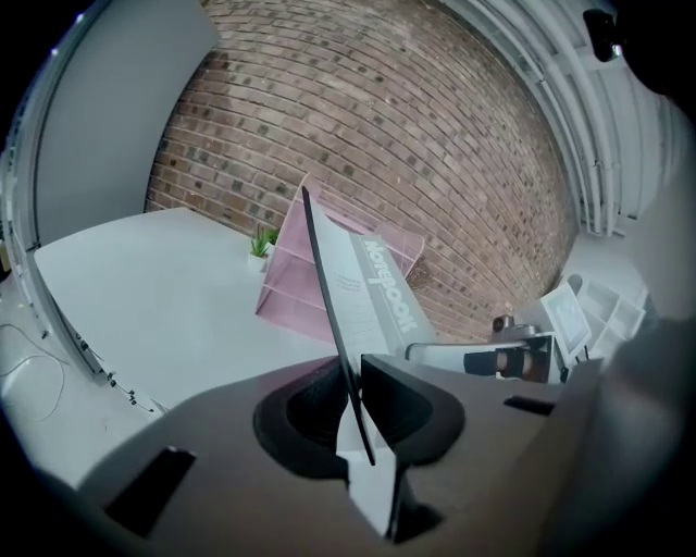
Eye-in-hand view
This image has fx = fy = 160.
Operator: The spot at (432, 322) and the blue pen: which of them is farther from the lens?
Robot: Not found.
Operator: Locate any organizer with one point.
Robot: (288, 283)
Operator: At which pixel can you see the notebook, and how far away, in meters?
Robot: (376, 294), 0.16m
